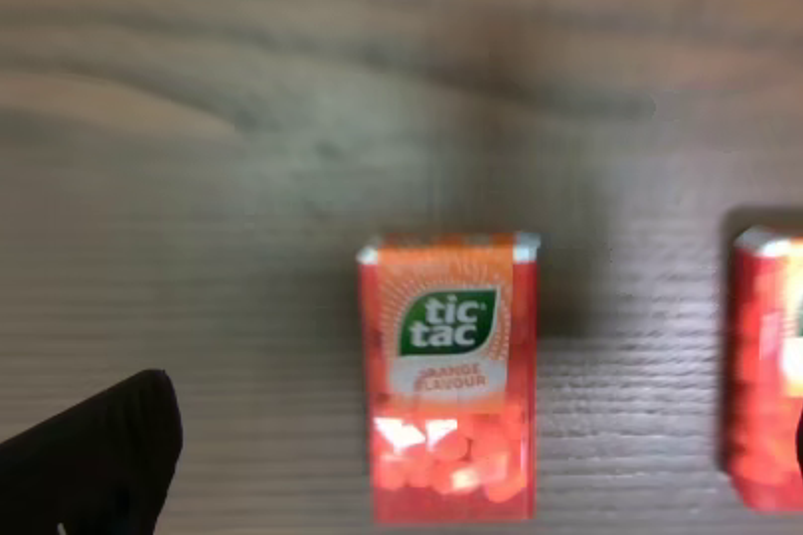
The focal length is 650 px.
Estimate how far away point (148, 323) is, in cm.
14.7
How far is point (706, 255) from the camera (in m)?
0.147
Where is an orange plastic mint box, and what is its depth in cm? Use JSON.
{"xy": [452, 285], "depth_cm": 13.8}
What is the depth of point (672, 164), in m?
0.145
